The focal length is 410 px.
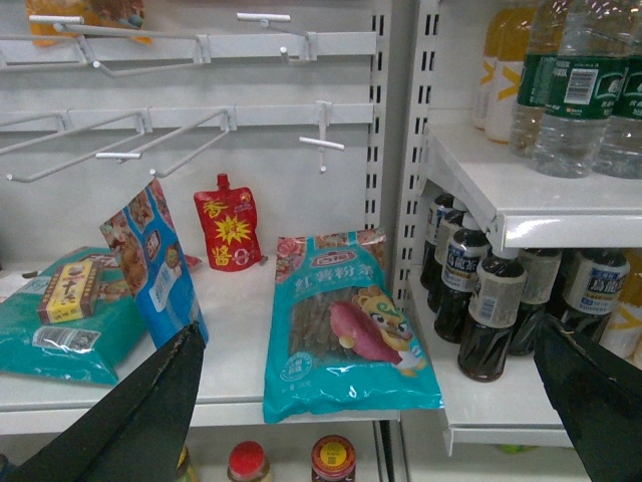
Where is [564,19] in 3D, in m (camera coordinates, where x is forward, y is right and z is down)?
(0.414, 0.242, -0.239)

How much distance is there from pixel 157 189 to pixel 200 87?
8.37 inches

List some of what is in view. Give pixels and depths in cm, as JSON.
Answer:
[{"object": "teal snack bag", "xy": [346, 325], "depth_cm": 52.2}]

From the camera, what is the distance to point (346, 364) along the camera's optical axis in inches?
18.60

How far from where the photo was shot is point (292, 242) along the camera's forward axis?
29.47 inches

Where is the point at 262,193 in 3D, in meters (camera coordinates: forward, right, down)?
(0.715, -0.120, -0.100)

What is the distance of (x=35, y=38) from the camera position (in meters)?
0.534

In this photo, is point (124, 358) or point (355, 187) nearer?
point (124, 358)

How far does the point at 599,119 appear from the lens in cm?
40.1

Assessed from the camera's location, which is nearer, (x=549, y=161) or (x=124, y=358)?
(x=549, y=161)

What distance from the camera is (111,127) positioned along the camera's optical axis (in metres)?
0.617

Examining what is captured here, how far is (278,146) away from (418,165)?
0.243 metres

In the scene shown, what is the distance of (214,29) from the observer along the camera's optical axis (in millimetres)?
572

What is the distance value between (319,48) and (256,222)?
0.973 ft

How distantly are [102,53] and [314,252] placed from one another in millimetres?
432

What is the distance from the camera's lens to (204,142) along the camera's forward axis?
655mm

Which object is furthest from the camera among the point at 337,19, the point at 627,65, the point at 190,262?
the point at 190,262

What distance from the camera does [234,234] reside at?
698 mm
